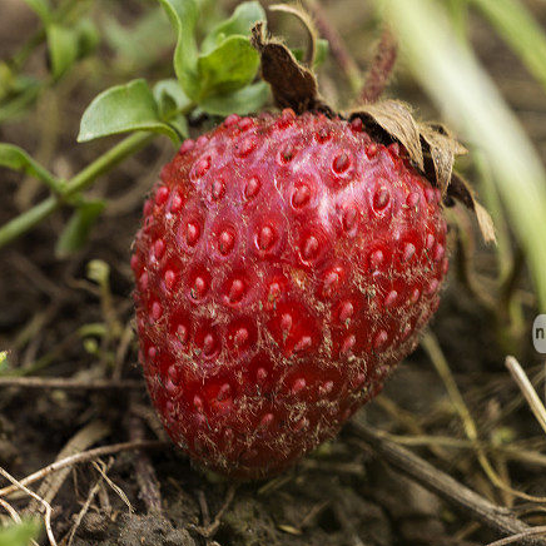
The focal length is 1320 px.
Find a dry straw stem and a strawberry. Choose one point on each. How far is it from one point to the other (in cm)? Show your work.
Dry straw stem: at (3, 491), depth ≈ 11.1 cm
Strawberry: at (282, 283), depth ≈ 11.1 cm
Difference across the image ≈ 2.9 cm
Depth difference = 11.1 − 11.1 = 0.0 cm
Straight-line distance = √(difference across the image² + depth difference²) = √(2.9² + 0.0²) = 2.9 cm
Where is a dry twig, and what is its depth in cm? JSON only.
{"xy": [460, 495], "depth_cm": 12.2}
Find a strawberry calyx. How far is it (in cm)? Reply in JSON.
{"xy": [373, 114], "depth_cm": 11.7}
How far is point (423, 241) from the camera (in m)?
0.116
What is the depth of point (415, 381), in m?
0.146
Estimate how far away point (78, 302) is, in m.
0.142
